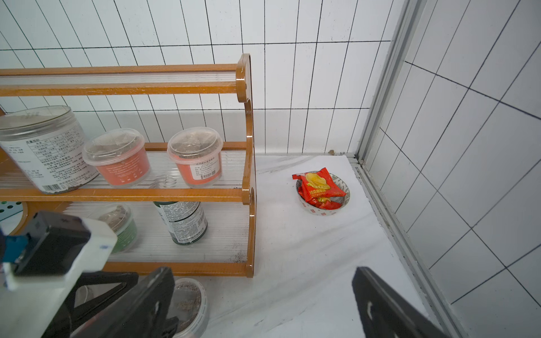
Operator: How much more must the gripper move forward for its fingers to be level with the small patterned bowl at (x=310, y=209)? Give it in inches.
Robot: About 10.5 inches, forward only.
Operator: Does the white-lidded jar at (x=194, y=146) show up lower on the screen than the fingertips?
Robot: No.
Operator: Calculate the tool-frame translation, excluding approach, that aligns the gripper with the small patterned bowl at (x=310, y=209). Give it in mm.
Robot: Move 99 millimeters to the right and 166 millimeters down.
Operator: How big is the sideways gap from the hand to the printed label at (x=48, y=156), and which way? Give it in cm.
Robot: Best guess: 29.5 centimeters to the left.
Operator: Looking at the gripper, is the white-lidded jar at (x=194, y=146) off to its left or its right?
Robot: That's left.
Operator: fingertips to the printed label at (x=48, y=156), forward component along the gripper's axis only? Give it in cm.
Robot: Roughly 17.2 centimeters ahead of the tips.
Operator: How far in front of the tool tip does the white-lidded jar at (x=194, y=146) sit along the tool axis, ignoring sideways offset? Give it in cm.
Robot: Something like 19.4 centimeters.
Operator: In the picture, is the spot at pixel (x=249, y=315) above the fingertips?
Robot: No.
